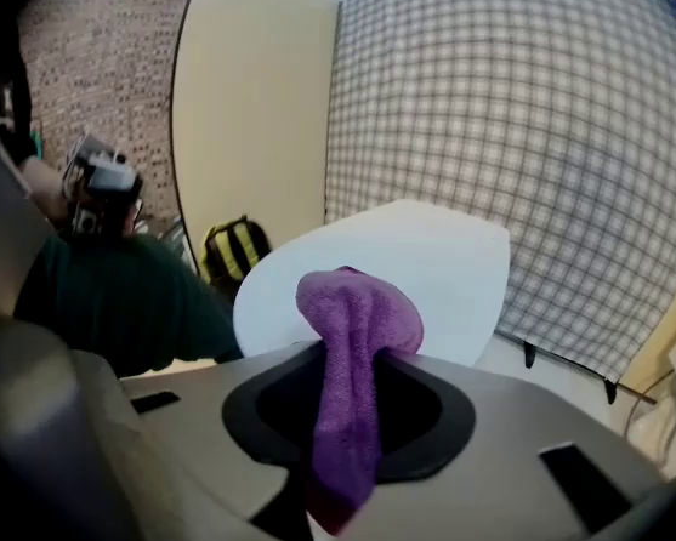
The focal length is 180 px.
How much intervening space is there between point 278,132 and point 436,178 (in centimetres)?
85.3

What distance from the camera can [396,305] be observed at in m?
0.107

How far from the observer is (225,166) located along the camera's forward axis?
0.732 metres

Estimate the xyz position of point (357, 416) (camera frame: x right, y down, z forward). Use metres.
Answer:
(0.009, 0.081, 0.087)

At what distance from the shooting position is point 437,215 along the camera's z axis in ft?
1.675

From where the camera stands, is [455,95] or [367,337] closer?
[367,337]

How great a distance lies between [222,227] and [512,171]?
1.068 m

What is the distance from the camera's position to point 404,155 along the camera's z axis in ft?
2.281

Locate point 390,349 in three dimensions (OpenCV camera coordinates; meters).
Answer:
(0.029, 0.046, 0.098)

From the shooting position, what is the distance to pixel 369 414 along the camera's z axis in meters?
0.087

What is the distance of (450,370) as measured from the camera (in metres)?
0.067

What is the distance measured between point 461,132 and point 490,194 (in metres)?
0.267

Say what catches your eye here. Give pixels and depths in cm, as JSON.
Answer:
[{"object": "cloth", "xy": [354, 312], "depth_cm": 10.1}]

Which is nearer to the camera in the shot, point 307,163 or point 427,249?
point 427,249

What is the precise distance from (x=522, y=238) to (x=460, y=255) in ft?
1.529

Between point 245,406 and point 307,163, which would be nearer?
point 245,406

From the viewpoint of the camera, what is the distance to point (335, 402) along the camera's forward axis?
0.286 feet

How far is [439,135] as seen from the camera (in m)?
0.550
